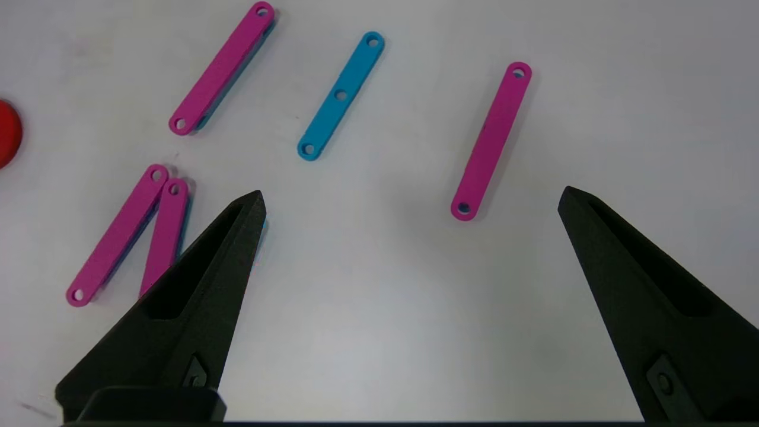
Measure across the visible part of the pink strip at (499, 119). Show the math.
True size: about 13.1 cm
Edge pixels: (459, 219), (522, 62)
Size in the image = sqrt((522 - 459)^2 + (219 - 62)^2) = 169 px
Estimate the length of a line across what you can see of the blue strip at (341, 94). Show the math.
True size: about 11.8 cm
Edge pixels: (303, 158), (379, 33)
Size in the image = sqrt((379 - 303)^2 + (158 - 33)^2) = 146 px
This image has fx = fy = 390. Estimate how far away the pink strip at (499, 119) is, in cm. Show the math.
Depth = focal length * true size / size in the image = 390 * 13.1 / 169 = 30.2 cm
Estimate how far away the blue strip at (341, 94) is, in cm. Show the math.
Depth = focal length * true size / size in the image = 390 * 11.8 / 146 = 31.5 cm
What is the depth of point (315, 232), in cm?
30.2
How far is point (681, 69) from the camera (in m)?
0.296
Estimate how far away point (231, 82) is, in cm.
31.7
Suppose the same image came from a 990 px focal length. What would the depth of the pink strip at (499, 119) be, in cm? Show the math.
Depth = focal length * true size / size in the image = 990 * 13.1 / 169 = 76.7 cm
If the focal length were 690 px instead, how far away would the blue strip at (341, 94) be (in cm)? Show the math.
Depth = focal length * true size / size in the image = 690 * 11.8 / 146 = 55.8 cm
